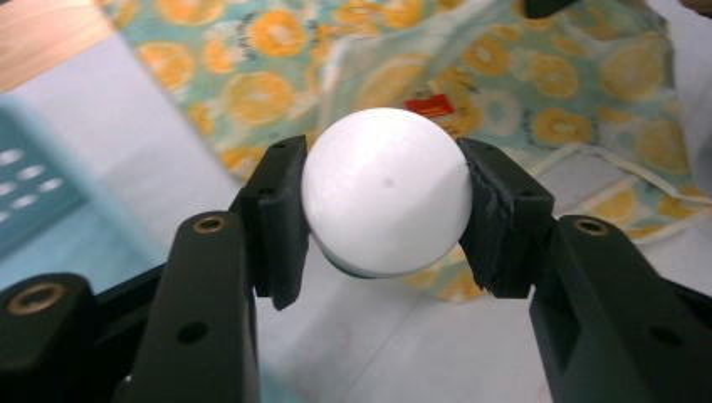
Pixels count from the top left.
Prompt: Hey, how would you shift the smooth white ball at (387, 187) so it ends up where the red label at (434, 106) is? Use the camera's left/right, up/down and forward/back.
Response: right 2.1in; up 2.8in; forward 7.4in

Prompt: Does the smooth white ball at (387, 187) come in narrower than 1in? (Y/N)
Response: N

